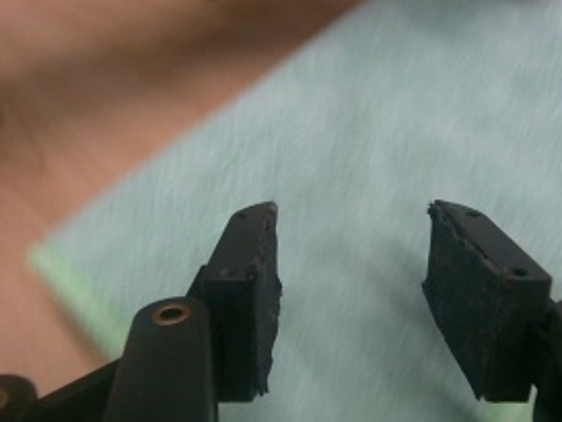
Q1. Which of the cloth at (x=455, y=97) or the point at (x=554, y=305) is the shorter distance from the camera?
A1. The point at (x=554, y=305).

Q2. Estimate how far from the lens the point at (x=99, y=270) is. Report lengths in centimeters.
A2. About 14.1 centimeters.

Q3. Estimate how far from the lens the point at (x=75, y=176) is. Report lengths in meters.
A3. About 0.168 meters.

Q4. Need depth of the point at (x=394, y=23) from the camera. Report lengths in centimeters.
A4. About 18.6 centimeters.

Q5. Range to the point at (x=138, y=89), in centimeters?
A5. About 19.1 centimeters.

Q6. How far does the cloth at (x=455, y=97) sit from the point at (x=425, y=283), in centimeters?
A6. About 7.5 centimeters.

